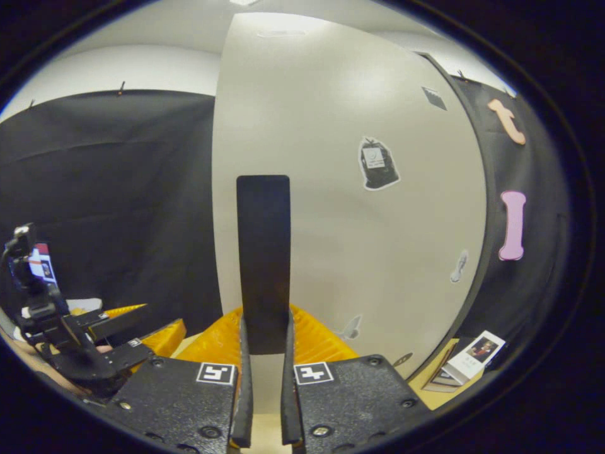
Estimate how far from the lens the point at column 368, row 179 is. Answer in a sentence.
The camera's distance to the point at column 368, row 179 comes out to 6.6 in.
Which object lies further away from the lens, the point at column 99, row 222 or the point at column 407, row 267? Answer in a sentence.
Checking the point at column 99, row 222 against the point at column 407, row 267, the farther from the camera turns out to be the point at column 99, row 222.
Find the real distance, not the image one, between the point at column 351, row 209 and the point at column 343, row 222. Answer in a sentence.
The point at column 351, row 209 and the point at column 343, row 222 sit about 0.5 in from each other.
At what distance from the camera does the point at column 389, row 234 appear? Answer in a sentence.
The point at column 389, row 234 has a depth from the camera of 6.7 in.
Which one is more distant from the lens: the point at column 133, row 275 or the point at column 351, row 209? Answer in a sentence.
From the camera's viewpoint, the farther of the point at column 133, row 275 and the point at column 351, row 209 is the point at column 133, row 275.
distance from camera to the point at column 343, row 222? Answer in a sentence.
The z-distance from the camera to the point at column 343, row 222 is 6.5 in.
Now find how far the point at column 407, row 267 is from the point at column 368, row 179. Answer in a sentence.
The point at column 368, row 179 and the point at column 407, row 267 sit about 3.9 in from each other.
